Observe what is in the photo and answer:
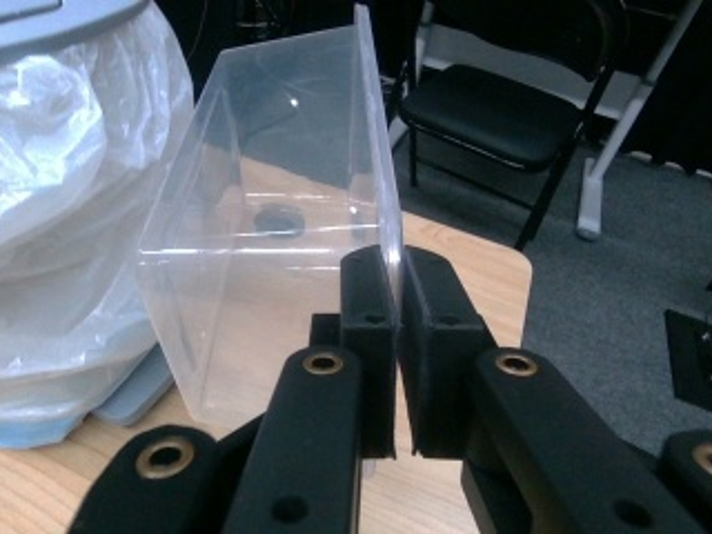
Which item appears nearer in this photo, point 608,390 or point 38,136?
point 38,136

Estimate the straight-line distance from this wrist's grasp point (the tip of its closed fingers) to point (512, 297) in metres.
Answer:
0.368

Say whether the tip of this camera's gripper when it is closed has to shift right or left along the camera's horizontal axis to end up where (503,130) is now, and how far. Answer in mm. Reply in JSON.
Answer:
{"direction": "right", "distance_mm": 319}

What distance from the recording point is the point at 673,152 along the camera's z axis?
6.237ft

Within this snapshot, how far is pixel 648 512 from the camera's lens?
4.7 centimetres

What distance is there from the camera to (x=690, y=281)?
146.4 centimetres

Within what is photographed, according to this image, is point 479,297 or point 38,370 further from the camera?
point 479,297

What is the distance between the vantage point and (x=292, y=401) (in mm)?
63

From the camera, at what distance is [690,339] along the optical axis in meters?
1.269

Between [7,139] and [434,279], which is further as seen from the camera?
[7,139]

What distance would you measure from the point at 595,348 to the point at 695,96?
1.136 meters

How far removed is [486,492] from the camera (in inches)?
2.81

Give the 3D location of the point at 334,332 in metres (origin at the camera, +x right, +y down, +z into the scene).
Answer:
(-0.004, 0.012, 0.088)

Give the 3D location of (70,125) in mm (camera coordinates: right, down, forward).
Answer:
(-101, -50, 167)

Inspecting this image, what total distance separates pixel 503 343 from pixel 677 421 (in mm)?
951

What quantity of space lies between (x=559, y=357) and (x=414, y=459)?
981 mm

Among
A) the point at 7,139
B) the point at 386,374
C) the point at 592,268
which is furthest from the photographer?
the point at 592,268

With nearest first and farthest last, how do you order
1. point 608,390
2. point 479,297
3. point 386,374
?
point 386,374 < point 479,297 < point 608,390

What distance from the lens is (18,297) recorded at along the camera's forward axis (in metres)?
0.203

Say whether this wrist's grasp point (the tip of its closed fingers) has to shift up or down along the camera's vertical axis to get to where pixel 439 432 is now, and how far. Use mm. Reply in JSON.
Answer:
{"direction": "down", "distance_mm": 21}

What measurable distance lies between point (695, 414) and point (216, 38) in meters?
1.679

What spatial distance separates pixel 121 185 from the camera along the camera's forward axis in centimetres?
20.8

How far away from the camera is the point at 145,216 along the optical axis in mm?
235

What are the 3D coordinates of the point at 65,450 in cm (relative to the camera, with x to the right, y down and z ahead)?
(-18.3, 11.6, 29.8)

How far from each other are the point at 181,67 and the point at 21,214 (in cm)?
11.0

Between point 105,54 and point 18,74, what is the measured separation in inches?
1.49

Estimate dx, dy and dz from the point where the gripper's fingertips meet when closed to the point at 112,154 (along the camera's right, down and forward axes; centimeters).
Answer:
(-10.5, -5.2, 8.2)
